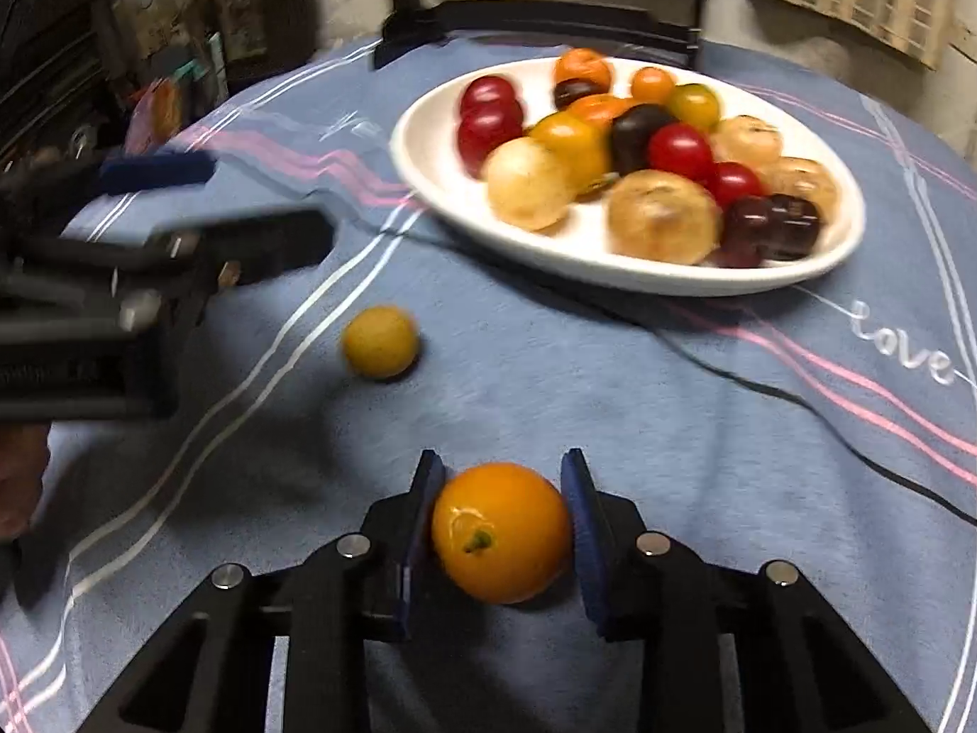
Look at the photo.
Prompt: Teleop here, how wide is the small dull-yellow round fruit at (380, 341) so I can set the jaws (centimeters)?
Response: 2.8 centimeters, roughly.

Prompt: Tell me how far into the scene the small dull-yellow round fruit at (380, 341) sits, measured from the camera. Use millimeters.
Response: 140 millimeters.

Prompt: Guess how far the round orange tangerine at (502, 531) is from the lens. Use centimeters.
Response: Its depth is about 8.5 centimeters.

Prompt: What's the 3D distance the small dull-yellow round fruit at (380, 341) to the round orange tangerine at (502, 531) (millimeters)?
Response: roughly 80 millimeters

